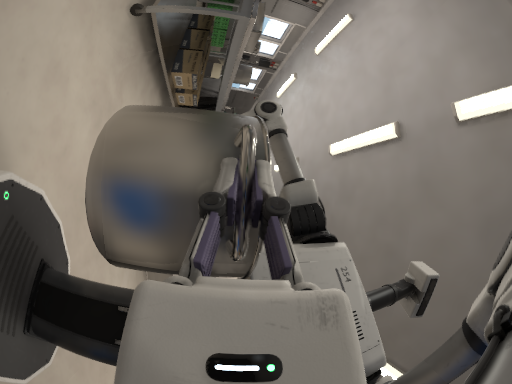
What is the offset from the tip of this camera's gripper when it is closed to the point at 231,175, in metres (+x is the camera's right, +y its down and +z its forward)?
(-0.007, -0.005, -0.016)

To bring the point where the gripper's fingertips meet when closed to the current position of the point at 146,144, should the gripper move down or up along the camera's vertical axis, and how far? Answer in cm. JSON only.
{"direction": "up", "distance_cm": 3.6}

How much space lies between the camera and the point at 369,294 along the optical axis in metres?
0.380

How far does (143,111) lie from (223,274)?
19.6 cm

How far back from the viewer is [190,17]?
1.708 metres

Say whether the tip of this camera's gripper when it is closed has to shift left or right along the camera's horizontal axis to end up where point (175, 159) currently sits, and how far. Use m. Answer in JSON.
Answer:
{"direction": "left", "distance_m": 0.059}

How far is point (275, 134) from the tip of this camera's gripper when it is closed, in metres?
0.483

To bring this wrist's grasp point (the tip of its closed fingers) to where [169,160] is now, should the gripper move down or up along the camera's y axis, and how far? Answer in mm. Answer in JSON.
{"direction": "up", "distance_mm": 21}

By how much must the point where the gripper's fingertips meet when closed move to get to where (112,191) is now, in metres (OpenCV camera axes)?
(-0.113, 0.005, -0.001)

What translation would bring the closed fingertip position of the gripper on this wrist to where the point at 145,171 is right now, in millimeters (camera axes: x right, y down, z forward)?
(-83, -11, 8)

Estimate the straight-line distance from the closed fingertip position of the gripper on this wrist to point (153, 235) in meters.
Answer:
0.092

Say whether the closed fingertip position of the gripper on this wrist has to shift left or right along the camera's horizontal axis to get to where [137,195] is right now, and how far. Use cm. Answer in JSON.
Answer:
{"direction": "left", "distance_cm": 9.0}

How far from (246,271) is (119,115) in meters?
0.214

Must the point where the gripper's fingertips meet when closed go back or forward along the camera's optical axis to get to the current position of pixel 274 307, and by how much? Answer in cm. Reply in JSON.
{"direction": "back", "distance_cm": 8.7}

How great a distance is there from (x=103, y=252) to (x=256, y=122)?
0.705 feet

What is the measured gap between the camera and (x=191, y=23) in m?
1.766

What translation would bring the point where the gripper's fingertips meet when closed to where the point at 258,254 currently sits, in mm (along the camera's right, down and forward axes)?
(10, 64, 43)

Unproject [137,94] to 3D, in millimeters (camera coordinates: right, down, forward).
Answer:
(-1093, -899, 1433)

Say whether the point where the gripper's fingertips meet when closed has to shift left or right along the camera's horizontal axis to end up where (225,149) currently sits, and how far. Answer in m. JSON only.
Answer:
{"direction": "left", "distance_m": 0.019}

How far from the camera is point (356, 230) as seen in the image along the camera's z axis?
6.901 ft
